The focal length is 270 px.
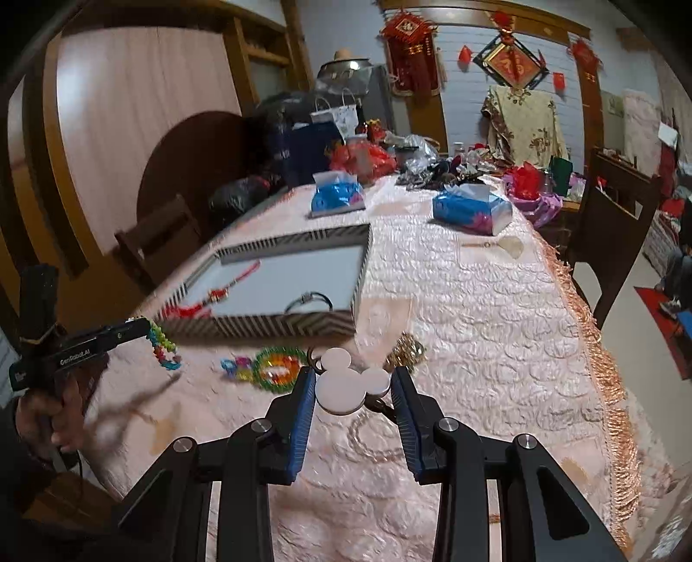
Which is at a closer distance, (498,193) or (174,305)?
(174,305)

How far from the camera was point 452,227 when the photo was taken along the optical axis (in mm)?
452

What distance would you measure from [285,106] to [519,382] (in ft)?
5.211

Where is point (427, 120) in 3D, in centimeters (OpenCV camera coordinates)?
(81.3, -190.5, 215.9)

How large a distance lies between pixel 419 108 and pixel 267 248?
2.636 m

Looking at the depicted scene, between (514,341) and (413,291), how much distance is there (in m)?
0.141

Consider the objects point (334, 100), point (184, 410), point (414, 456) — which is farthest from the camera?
point (334, 100)

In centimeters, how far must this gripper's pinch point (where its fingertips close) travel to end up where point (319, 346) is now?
15.9

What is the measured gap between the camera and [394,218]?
0.534m

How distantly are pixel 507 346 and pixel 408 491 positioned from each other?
167 mm

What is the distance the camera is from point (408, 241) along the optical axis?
1.438 ft

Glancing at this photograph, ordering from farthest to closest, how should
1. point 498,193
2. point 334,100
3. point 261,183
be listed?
point 334,100 > point 261,183 > point 498,193

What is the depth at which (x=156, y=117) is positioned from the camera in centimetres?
81.7

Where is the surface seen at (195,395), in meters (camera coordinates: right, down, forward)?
(-0.175, 0.101, 0.258)

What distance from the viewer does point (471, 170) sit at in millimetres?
684

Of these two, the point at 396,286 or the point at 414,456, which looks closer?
the point at 414,456

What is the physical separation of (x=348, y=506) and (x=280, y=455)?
131 mm

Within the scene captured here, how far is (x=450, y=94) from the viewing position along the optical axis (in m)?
1.912

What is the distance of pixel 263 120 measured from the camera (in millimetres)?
1176

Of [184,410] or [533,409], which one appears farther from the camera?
[184,410]

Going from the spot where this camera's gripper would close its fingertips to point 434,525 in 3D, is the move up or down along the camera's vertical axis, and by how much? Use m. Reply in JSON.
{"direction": "down", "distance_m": 0.109}

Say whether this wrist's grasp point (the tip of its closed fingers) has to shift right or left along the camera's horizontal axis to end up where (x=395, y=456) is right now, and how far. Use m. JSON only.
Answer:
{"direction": "right", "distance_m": 0.035}

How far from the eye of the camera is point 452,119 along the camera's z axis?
209.2 centimetres

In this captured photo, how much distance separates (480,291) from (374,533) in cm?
28.4

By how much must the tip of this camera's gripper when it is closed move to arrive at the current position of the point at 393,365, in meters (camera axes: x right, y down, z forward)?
(0.041, 0.018, 0.112)

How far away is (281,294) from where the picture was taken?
38.2 centimetres

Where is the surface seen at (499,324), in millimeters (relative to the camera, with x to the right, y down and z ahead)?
(162, 19, 253)
